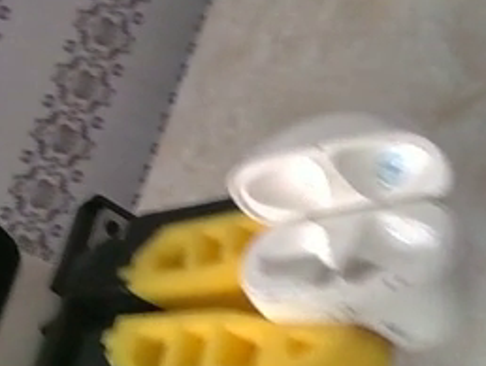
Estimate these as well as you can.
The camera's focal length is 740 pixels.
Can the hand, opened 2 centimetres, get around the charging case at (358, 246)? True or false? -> false
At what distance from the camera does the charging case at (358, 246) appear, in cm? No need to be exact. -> 15 centimetres
